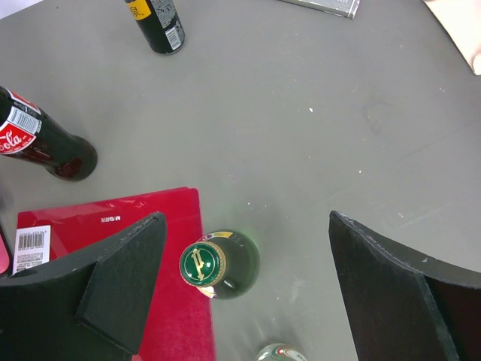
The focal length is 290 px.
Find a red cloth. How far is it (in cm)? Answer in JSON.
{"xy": [177, 335], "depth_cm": 33.6}
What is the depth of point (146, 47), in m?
0.450
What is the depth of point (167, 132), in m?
0.408
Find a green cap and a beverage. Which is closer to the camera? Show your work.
Green cap: pixel (203, 259), depth ≈ 17.7 cm
Beverage: pixel (32, 138), depth ≈ 29.1 cm
Depths: 17.7 < 29.1
Closer: green cap
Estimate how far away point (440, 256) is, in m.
0.342
